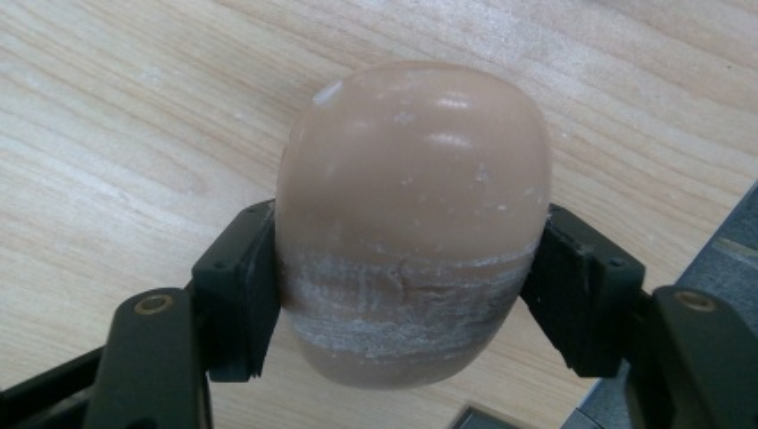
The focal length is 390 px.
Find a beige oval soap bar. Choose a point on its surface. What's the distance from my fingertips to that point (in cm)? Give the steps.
Where the fingertips would meet: at (408, 244), depth ≈ 11.2 cm
Beige oval soap bar: at (413, 174), depth ≈ 7.0 cm
Ahead = object depth - fingertip depth = 7.0 - 11.2 = -4.2 cm
Right of the fingertips ≈ -0.2 cm
Down from the fingertips ≈ -1.6 cm
Distance = √(ahead² + right² + down²) = √((-4.2)² + (-0.2)² + (-1.6)²) = 4.5 cm
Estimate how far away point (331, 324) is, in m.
0.08
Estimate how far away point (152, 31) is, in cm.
10.0
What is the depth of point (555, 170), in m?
0.12
